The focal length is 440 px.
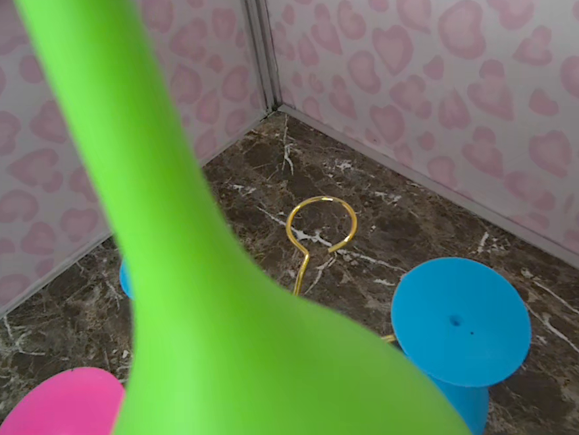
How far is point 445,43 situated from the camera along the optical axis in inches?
23.27

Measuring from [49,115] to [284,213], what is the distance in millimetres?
381

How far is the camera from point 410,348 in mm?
241

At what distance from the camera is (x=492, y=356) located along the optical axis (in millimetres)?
233

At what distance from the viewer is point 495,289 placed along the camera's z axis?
0.838 ft

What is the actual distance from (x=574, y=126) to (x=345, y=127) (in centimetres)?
41.0

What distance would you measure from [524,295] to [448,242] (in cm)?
12.2

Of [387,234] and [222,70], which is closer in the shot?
[387,234]

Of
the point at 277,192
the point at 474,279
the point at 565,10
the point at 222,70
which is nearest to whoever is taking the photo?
the point at 474,279

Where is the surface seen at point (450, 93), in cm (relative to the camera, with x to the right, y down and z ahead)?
(23.9, -17.0, 63.2)

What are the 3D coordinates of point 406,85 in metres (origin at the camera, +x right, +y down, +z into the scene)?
(0.187, -0.194, 0.680)

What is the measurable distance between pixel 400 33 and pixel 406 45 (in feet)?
0.062

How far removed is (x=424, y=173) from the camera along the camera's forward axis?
2.502 ft

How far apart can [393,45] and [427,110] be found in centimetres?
10.7

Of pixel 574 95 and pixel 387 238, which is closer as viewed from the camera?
pixel 574 95

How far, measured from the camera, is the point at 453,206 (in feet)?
2.259

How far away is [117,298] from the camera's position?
2.223 feet

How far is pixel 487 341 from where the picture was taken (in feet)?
0.784

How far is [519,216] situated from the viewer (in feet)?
2.171

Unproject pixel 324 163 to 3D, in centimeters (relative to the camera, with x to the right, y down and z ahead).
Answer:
(6.7, -9.2, 79.5)

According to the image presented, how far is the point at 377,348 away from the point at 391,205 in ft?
2.178

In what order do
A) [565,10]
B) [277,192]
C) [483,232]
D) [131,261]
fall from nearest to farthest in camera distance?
[131,261]
[565,10]
[483,232]
[277,192]

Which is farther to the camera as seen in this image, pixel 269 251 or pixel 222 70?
pixel 222 70
